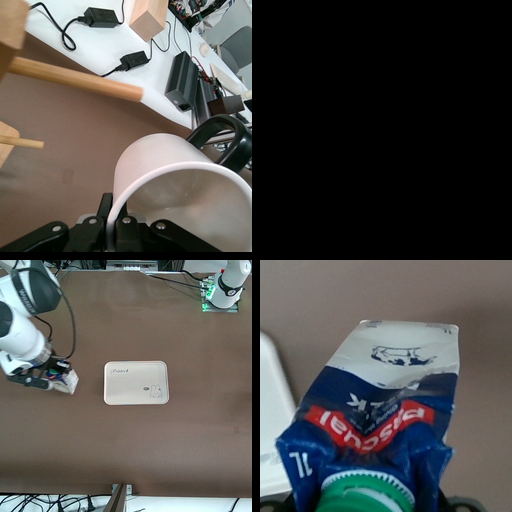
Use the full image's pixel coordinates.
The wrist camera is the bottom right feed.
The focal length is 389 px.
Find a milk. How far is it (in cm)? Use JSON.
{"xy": [383, 418], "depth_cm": 15.0}
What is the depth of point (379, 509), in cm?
11.1
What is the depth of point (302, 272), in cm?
45.4
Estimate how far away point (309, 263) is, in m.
0.45
